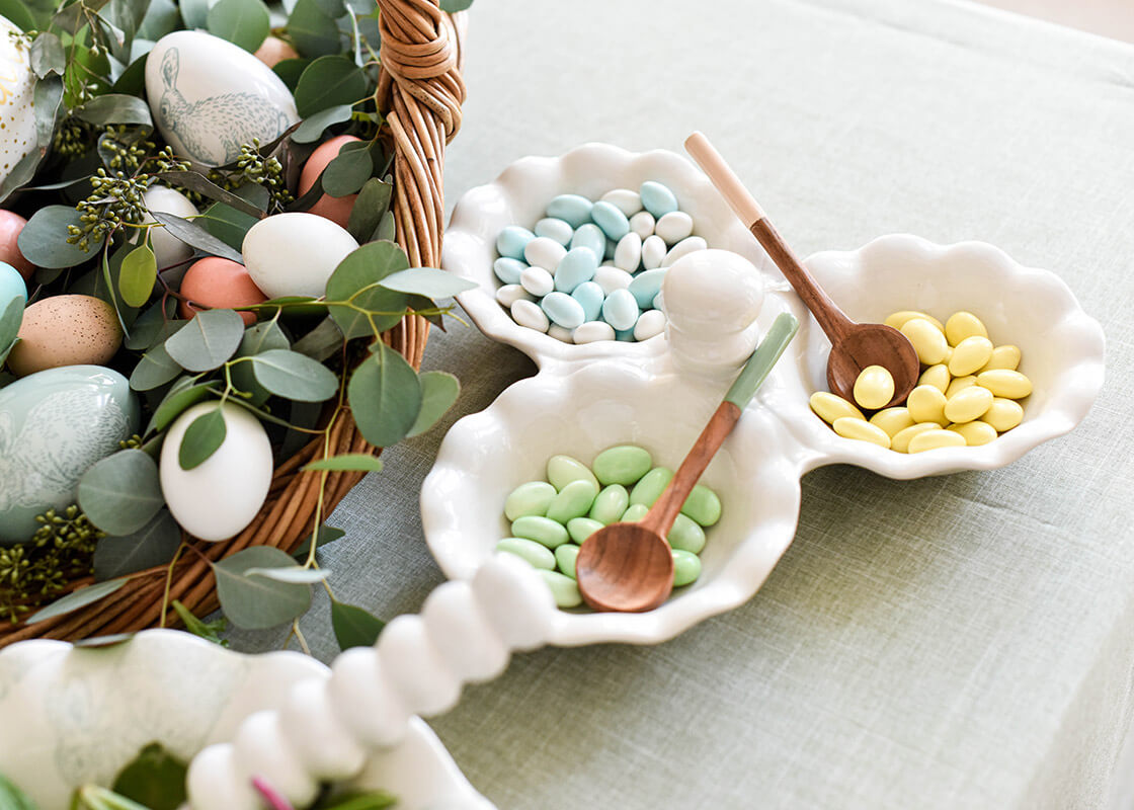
* **the ceramic serving dish seen at column 681, row 399 major axis length:** 295 mm
* **true length of the wooden spoon seen at column 643, row 542:** 145 mm
* **the bowl of yellow candy est. width:** 134 mm
* **required jaw opening for the decorative easter egg seen at column 214, row 96:** 60 mm
* **which nearer the pink egg seen at column 313, row 173 vs the wooden spoon seen at column 643, row 542:** the wooden spoon
* **the pink egg seen at column 313, row 173 breadth:** 39 mm
